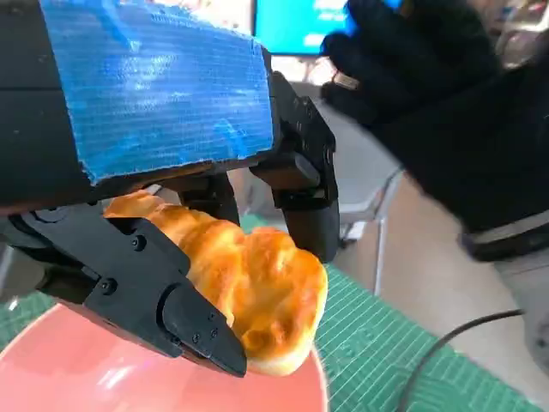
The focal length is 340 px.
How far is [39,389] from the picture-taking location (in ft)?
0.696

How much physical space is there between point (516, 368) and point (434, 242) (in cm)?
75.6

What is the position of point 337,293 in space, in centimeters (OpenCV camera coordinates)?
(7.8, 10.5, 41.2)

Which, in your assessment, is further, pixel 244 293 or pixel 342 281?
pixel 342 281

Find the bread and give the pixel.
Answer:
[258,293]

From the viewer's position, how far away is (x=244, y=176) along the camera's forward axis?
1.244m

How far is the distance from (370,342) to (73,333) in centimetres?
27.5

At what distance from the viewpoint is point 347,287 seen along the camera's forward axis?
1.388 feet

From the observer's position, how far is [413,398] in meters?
0.302

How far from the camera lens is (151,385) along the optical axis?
275 millimetres

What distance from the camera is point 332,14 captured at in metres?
1.111

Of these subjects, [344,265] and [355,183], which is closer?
[355,183]

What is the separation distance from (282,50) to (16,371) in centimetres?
114.4

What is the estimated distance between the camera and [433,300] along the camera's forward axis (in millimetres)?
1480

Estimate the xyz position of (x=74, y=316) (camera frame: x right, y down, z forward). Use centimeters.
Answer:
(-14.3, 7.8, 23.9)

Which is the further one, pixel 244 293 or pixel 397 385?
pixel 397 385

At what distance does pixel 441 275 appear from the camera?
5.384 ft

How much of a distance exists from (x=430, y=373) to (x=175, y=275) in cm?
32.6
